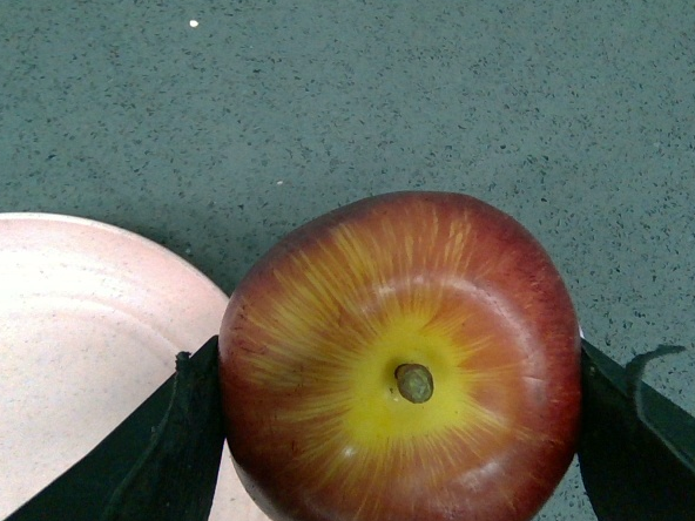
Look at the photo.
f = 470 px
Input: i need the depth for the apple at (402, 380)
Output: 0.079 meters.
Input: I'd like to know which is nearer the camera: the spot at (686, 54) or the plate at (68, 356).
Output: The plate at (68, 356).
Input: Which one is more distant from the lens: the spot at (235, 424) or the spot at (254, 110)?
Output: The spot at (254, 110).
